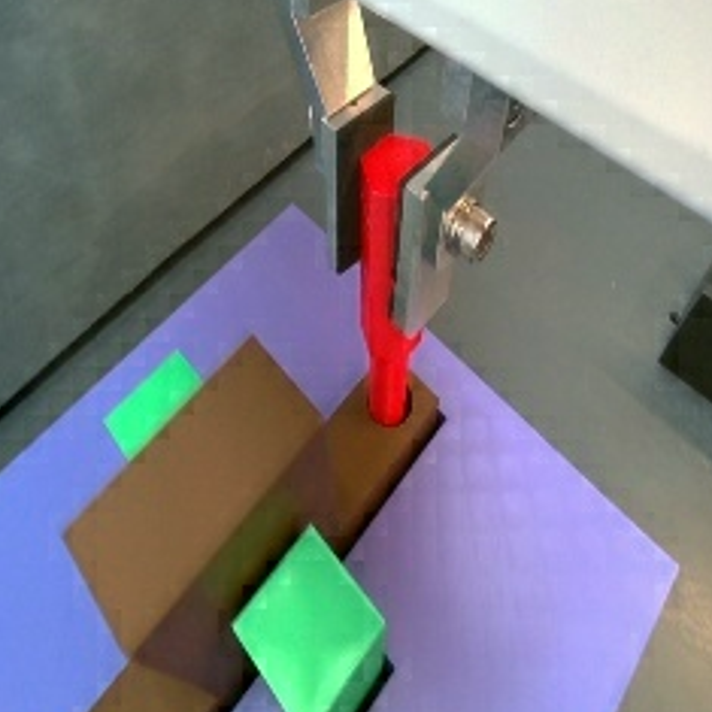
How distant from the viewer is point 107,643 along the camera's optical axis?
17.5cm

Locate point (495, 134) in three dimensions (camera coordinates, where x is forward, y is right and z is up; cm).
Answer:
(10.4, 3.0, 3.6)

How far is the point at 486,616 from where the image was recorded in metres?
0.176

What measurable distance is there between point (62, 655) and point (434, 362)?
6.95 inches

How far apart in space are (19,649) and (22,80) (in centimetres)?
24.2

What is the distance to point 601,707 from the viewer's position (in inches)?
6.36

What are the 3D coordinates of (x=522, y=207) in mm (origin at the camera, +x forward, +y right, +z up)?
(349, 122, 82)

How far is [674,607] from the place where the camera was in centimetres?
22.6

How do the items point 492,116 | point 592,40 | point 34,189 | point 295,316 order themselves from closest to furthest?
1. point 592,40
2. point 492,116
3. point 295,316
4. point 34,189

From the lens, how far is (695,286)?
313 millimetres

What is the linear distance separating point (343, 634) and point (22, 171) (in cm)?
28.8

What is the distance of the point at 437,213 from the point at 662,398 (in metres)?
0.227

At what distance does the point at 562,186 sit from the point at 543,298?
0.291ft

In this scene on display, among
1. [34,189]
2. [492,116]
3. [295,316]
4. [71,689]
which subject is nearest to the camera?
[492,116]

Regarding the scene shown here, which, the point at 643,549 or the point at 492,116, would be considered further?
the point at 643,549

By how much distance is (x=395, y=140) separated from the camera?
0.149 meters

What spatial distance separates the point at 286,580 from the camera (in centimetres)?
12.8

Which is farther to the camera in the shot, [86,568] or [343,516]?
[343,516]

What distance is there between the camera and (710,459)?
259 mm

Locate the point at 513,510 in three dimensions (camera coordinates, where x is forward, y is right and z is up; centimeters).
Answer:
(19.4, 6.5, -4.8)

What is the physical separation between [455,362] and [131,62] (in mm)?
257

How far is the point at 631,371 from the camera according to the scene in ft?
0.936

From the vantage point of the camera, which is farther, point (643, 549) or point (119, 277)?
point (119, 277)
